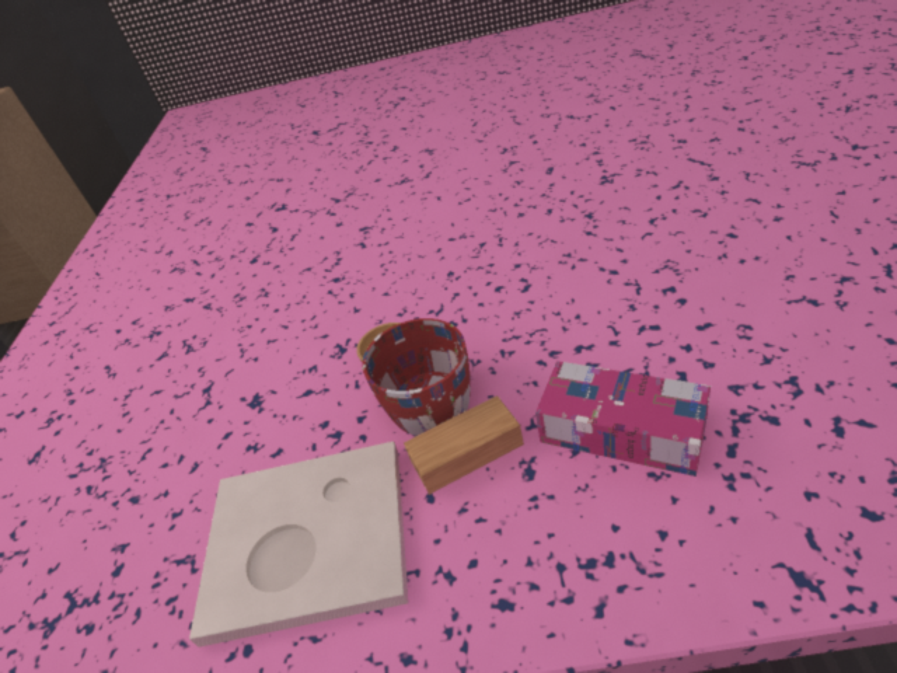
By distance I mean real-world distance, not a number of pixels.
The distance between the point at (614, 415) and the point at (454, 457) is 110 mm.
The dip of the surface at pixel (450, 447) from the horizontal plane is 0 degrees.
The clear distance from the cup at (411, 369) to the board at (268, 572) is 14 mm.
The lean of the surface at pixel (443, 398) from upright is 5 degrees.
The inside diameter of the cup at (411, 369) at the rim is 73 mm.
